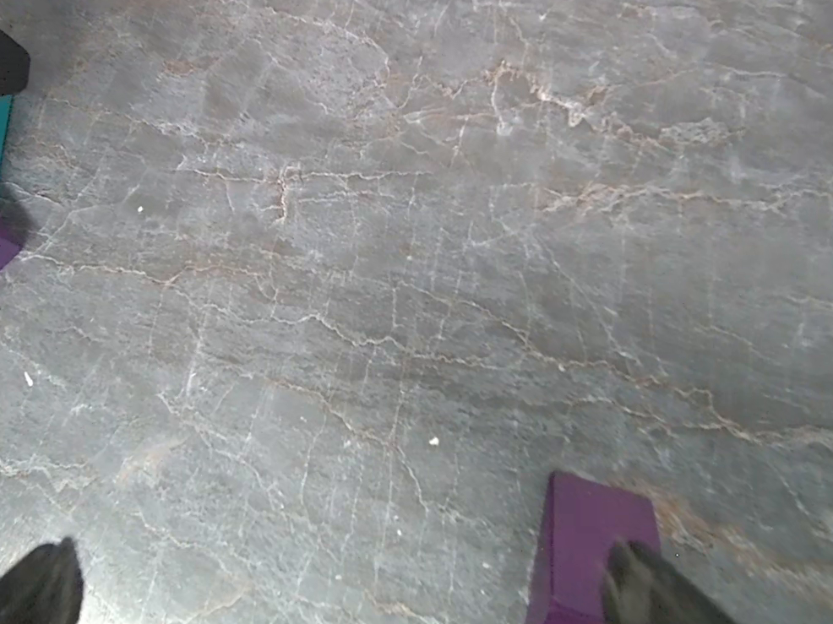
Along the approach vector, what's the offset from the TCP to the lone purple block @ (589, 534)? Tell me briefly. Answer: Something like 0.046 m.
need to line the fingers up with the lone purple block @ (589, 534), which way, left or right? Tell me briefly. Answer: Right, I think.
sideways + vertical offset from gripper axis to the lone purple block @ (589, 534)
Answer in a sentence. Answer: Move 0.068 m right and 0.048 m down.
